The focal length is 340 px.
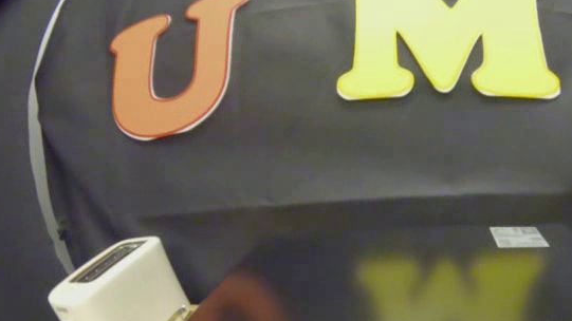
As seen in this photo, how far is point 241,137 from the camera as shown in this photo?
629mm

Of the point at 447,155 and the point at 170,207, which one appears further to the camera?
the point at 170,207

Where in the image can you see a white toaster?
(117, 304)

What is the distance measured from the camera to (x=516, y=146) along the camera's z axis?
1.529 feet

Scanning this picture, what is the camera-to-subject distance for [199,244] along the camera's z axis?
679 millimetres

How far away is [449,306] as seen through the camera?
18.1 cm

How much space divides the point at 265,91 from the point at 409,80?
248 mm

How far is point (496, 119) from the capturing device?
1.560 feet

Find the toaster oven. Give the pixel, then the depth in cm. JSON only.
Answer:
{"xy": [421, 313], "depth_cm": 18.2}

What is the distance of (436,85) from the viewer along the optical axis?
1.645ft

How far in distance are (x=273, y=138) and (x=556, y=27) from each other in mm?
554

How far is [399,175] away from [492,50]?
0.979 ft

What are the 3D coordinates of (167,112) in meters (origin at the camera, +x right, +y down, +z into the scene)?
(-0.257, -0.127, 0.677)

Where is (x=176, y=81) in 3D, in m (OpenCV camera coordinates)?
(-0.244, -0.197, 0.670)

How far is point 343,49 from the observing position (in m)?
0.556

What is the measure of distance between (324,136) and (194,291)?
0.470 m

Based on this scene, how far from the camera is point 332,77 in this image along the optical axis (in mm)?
566

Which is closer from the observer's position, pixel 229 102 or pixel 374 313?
pixel 374 313

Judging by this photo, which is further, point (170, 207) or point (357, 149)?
point (170, 207)
